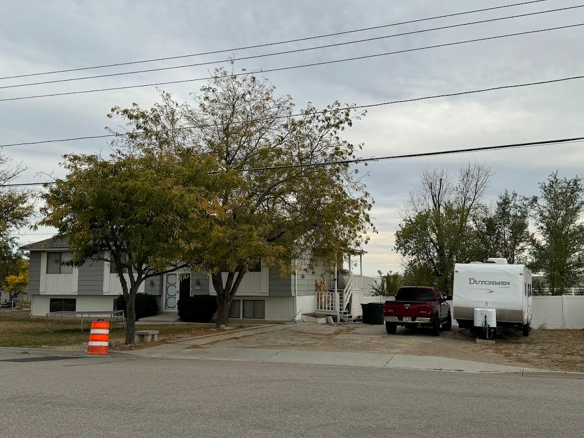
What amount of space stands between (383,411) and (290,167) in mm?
14689

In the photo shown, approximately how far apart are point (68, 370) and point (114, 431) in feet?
20.1

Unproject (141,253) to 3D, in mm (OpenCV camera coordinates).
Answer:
(-4085, 923, 16064)

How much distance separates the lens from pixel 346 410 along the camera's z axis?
7.83 metres

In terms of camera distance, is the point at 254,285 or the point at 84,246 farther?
the point at 254,285

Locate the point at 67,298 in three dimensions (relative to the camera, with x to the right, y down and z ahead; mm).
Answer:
(-12468, 4436, 32775)

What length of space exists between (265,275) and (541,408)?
21289 mm

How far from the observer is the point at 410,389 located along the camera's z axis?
979cm

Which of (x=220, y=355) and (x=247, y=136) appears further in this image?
(x=247, y=136)

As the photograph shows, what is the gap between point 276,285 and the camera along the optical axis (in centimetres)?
2869

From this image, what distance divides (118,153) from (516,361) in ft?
49.5

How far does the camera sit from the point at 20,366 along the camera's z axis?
12666mm

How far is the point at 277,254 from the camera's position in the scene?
2073cm

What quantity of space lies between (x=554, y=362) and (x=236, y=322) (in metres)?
16.0

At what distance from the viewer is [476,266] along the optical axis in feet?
68.4

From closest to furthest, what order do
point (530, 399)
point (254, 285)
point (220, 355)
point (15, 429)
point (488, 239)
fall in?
1. point (15, 429)
2. point (530, 399)
3. point (220, 355)
4. point (254, 285)
5. point (488, 239)

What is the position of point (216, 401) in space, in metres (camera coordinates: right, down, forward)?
(-1.06, 2.57, 8.36)

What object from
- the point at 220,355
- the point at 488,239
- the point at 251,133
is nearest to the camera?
the point at 220,355

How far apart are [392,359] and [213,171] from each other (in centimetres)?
788

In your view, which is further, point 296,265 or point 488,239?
point 488,239

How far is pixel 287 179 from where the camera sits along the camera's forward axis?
21878mm

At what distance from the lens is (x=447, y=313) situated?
24.5m

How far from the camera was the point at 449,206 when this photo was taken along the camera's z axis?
117 feet
